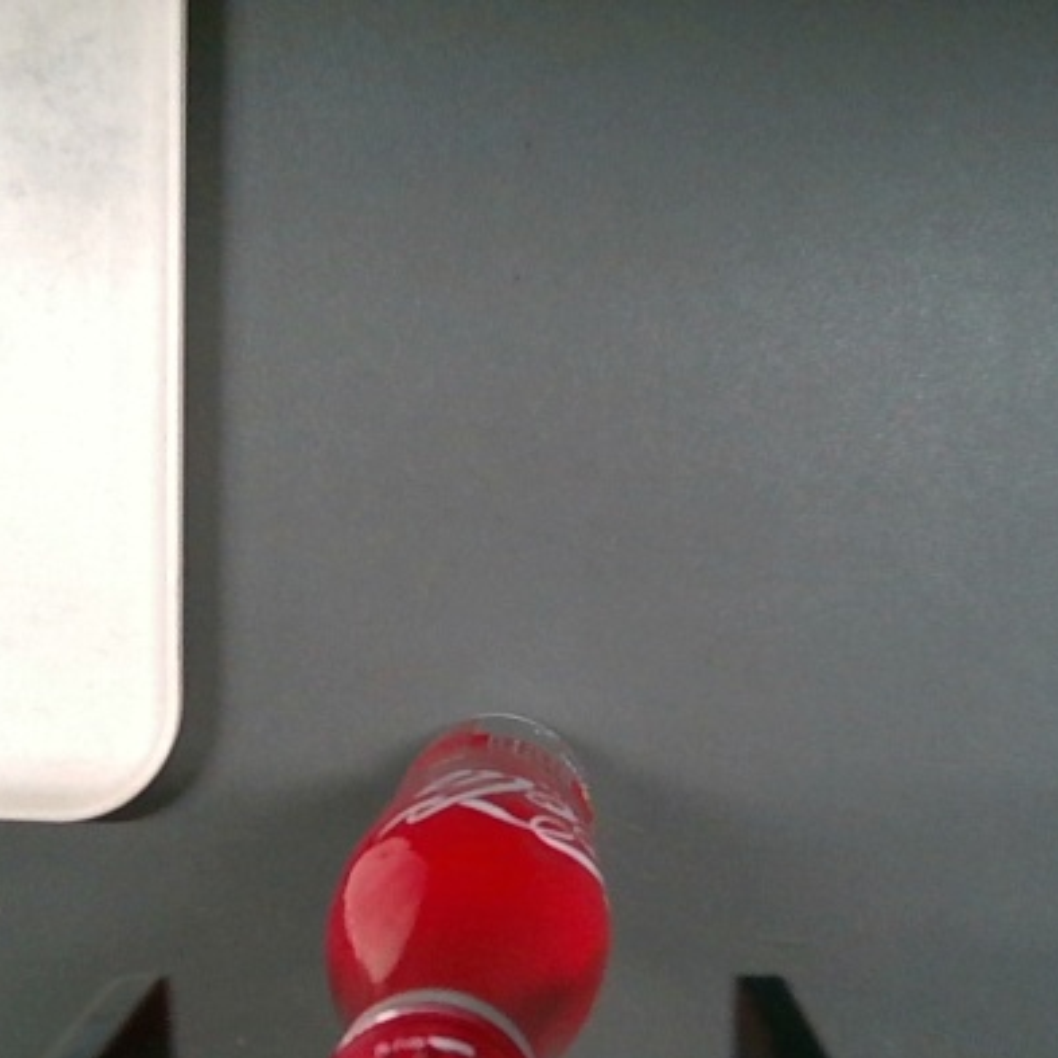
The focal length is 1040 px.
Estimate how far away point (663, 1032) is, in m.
0.29
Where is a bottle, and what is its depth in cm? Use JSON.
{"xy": [467, 930], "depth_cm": 15.5}
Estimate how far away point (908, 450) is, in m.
0.28
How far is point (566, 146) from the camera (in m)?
0.28
